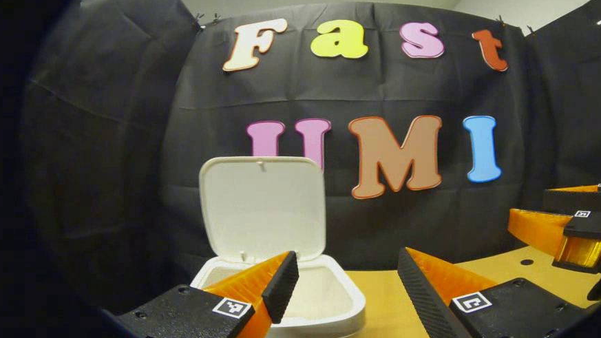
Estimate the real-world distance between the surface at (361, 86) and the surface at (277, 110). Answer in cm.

~31.7 centimetres

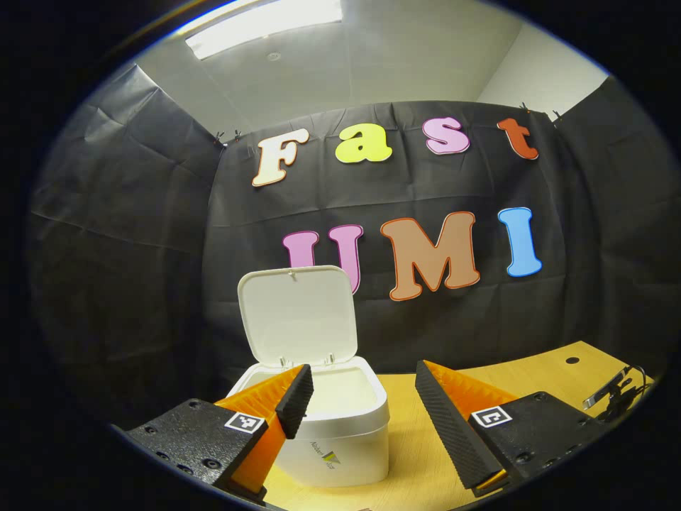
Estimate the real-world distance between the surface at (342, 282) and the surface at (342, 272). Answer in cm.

~1.7 centimetres

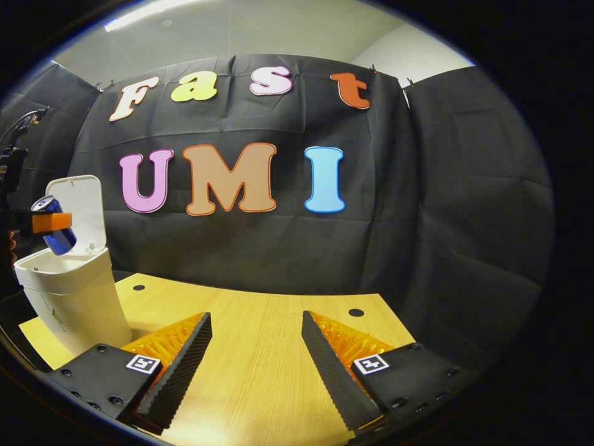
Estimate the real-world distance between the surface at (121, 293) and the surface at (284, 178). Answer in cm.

~78.5 centimetres

